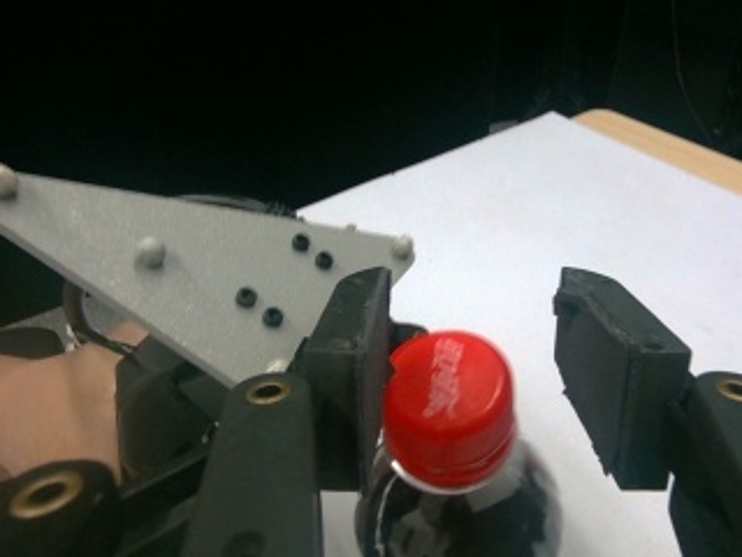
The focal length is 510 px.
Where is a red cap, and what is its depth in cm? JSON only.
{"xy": [450, 425], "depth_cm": 10.7}
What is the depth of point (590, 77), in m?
1.463
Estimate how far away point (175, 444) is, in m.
0.130
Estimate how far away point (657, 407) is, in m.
0.074
